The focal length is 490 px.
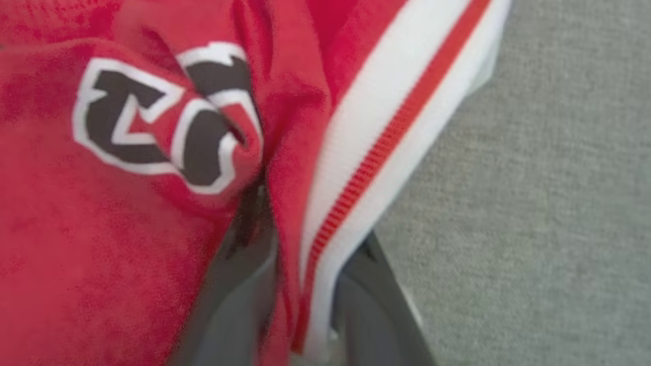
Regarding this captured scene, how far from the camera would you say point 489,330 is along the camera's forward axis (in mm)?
132

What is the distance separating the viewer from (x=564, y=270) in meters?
0.134

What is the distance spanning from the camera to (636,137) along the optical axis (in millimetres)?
138

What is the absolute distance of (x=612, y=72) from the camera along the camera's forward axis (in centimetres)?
14.0

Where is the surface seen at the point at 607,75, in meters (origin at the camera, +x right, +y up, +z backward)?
(0.079, 0.030, -0.140)

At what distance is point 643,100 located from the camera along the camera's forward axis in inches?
5.48

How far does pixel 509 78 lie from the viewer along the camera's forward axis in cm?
13.9

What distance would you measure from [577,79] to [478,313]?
7.0cm

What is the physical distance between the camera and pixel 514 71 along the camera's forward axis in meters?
0.139

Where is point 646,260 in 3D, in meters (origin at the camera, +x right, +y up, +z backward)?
(0.083, -0.020, -0.134)

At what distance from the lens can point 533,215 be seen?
135 millimetres

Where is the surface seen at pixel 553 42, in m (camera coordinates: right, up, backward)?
(0.065, 0.040, -0.141)

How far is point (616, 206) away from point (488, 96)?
0.044 meters

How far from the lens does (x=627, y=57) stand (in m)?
0.141
